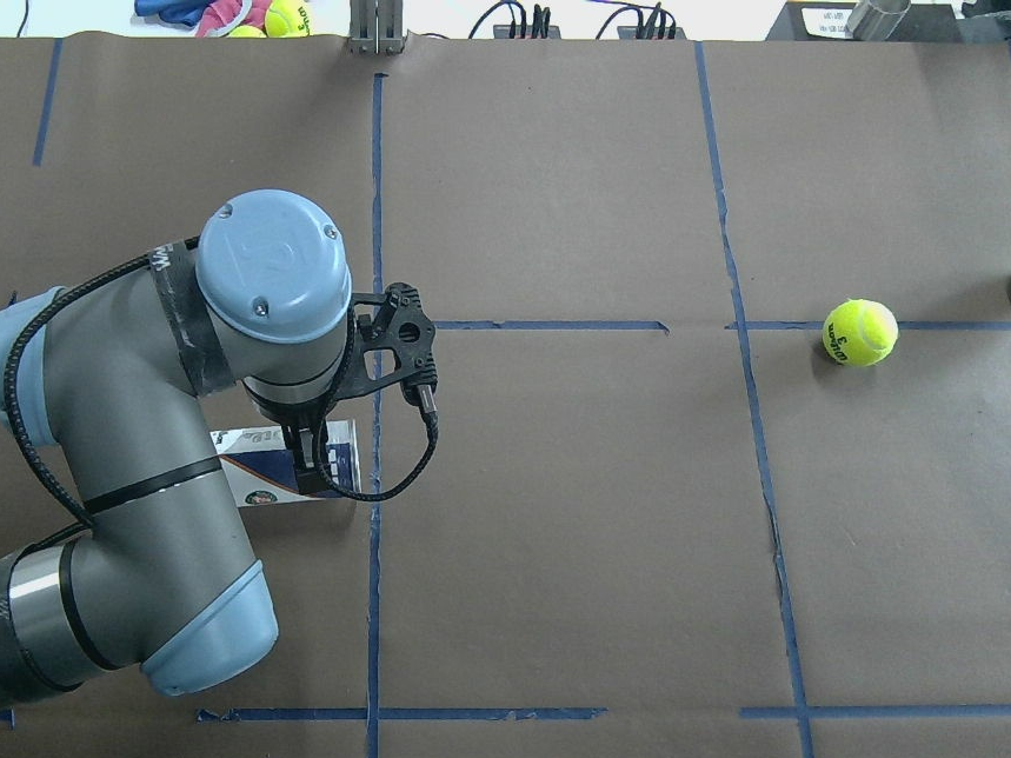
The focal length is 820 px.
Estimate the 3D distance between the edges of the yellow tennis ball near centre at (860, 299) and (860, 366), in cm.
6.9
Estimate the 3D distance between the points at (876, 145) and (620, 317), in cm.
40.4
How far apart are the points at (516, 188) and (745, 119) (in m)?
0.298
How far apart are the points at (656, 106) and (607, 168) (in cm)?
11.2
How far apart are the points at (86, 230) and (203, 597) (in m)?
0.654
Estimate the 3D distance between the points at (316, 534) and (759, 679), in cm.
44.0
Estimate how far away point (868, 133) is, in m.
0.989
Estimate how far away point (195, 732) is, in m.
0.751
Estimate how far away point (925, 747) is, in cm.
75.2
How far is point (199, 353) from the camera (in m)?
0.427
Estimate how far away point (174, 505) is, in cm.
41.7
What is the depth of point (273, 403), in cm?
55.7
